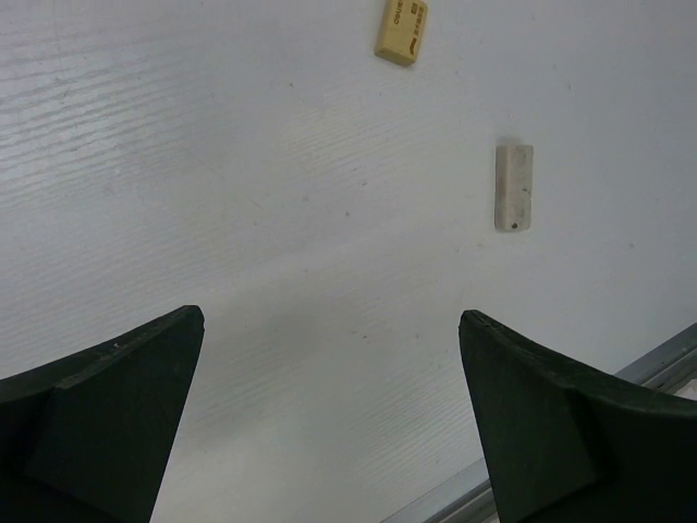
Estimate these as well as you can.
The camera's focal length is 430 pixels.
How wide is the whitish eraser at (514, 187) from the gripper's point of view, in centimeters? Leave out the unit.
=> 2.4
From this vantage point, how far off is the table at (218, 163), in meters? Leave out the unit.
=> 0.215
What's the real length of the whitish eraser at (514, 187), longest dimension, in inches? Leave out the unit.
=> 2.2
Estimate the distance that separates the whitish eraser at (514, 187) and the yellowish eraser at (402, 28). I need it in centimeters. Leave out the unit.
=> 11.6
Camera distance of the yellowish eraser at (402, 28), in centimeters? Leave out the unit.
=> 22.9
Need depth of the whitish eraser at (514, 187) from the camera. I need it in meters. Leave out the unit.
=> 0.266
